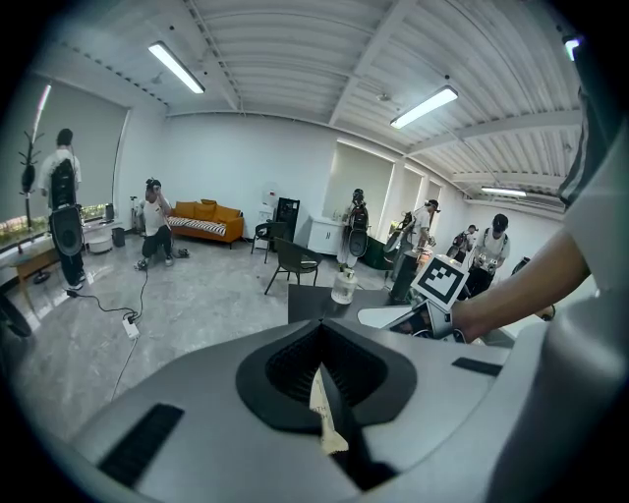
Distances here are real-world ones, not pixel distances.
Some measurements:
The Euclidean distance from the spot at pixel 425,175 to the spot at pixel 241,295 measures 4.84m.
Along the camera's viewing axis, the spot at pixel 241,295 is 1.43m out.
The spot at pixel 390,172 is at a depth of 3.21m.
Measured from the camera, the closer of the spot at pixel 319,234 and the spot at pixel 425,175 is the spot at pixel 319,234.
